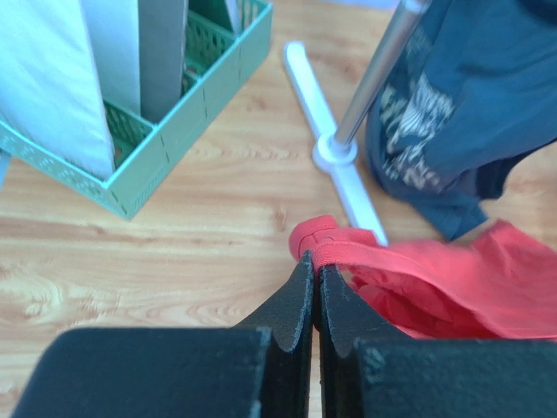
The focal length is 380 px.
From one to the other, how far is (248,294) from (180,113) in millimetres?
220

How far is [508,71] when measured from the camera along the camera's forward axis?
0.947 ft

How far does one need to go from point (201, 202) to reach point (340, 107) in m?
0.253

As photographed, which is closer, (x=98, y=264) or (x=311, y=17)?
(x=98, y=264)

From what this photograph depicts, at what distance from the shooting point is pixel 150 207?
47.2 centimetres

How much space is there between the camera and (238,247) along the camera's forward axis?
0.464 metres

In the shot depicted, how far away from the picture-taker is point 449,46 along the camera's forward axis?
349mm

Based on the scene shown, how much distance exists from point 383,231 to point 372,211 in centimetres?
3.6

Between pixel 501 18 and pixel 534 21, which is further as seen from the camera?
pixel 501 18

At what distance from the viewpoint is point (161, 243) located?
1.500 feet

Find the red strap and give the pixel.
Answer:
(353, 248)

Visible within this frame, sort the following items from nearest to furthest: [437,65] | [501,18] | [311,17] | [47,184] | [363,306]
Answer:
[363,306]
[501,18]
[437,65]
[47,184]
[311,17]

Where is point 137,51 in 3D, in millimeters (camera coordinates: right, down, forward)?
(-144, -162, 406)

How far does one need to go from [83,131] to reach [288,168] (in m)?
0.240

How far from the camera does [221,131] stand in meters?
0.524

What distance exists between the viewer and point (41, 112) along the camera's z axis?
395 mm

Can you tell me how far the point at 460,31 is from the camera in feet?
1.115

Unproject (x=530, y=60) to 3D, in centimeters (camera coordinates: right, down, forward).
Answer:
(19.5, -11.6, 27.1)
